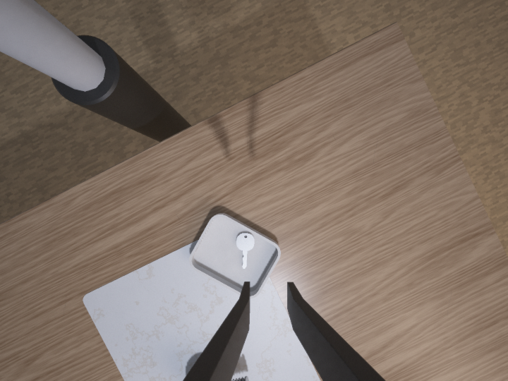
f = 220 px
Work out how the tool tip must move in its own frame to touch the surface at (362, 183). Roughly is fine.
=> Should be 14 cm right, 8 cm up and 17 cm forward.
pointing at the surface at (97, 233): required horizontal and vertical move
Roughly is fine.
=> The offset is 23 cm left and 1 cm up.
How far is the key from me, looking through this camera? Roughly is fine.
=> 31 cm or so.
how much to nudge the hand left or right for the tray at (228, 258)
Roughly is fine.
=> For the tray: 5 cm left.
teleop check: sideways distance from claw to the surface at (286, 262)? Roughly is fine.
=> About 4 cm right.
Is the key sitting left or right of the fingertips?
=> The key? left.
